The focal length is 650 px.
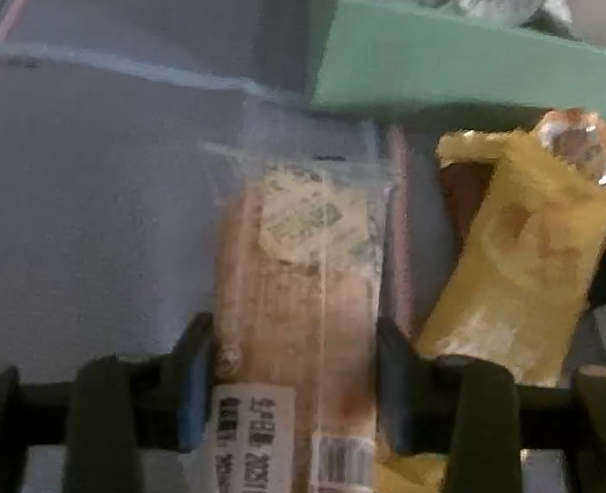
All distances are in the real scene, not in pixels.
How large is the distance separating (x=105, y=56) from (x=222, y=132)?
59 mm

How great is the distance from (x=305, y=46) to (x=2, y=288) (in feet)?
0.512

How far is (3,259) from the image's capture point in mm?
190

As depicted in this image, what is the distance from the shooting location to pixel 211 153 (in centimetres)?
22.6

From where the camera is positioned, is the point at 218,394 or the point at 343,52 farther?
the point at 343,52

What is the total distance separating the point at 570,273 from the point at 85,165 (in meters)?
0.170

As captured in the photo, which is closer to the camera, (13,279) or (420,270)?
(13,279)

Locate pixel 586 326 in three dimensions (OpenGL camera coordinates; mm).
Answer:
(104, -31, -220)

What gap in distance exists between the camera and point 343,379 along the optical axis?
138 millimetres

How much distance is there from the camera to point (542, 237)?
20.6 centimetres

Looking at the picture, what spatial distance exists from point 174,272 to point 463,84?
125 mm

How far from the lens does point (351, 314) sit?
0.476 feet

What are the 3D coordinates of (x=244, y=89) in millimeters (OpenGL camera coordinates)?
(-23, 60, -244)

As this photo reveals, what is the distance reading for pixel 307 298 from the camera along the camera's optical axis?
146 millimetres

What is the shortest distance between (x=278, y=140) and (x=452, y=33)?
7.4cm

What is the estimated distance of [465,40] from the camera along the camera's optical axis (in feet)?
0.693

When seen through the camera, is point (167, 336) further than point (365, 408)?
Yes

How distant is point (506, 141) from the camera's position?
0.226 meters

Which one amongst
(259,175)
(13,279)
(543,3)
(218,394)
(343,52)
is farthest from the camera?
(543,3)

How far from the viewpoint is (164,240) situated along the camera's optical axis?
206mm

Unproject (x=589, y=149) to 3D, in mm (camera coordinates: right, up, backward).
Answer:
(115, 37, -239)

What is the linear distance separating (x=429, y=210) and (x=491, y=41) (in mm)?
65

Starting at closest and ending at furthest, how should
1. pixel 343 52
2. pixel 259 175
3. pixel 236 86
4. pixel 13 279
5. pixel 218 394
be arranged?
pixel 218 394 → pixel 259 175 → pixel 13 279 → pixel 343 52 → pixel 236 86
